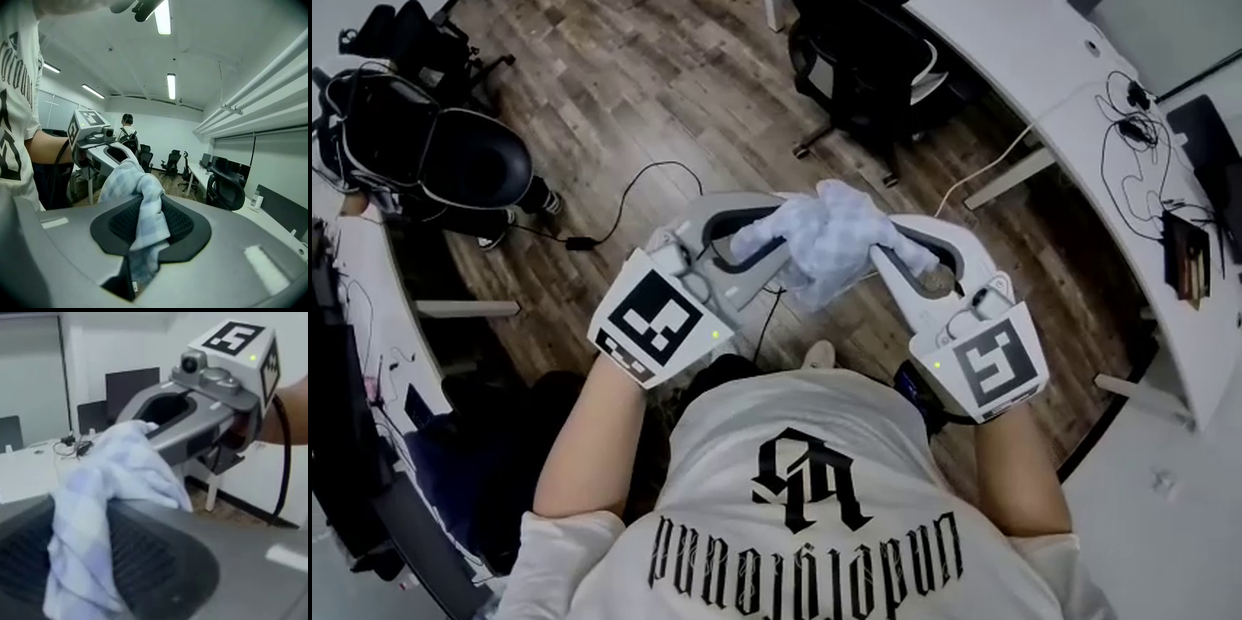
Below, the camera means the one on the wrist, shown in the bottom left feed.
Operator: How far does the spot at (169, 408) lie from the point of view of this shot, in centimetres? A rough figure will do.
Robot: I'd estimate 22 centimetres.
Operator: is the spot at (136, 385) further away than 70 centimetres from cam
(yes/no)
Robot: Yes
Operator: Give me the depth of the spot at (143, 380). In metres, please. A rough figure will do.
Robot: 1.50 metres or so.
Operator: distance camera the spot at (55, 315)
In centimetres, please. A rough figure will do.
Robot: It's roughly 116 centimetres from the lens.
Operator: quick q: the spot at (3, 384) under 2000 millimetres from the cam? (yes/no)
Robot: Yes
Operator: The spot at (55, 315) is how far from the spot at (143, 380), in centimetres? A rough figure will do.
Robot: About 90 centimetres, straight-line.
